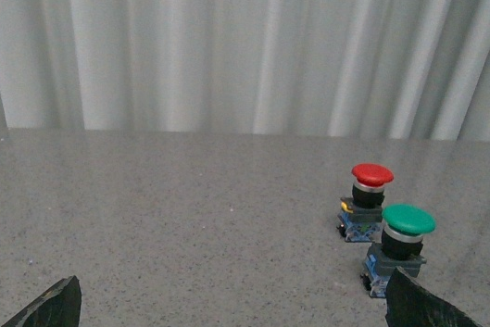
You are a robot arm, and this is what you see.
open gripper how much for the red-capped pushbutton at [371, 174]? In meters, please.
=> 0.036m
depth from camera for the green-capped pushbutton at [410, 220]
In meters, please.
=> 0.278m
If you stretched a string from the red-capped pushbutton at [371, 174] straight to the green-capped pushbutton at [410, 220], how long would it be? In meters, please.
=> 0.084m
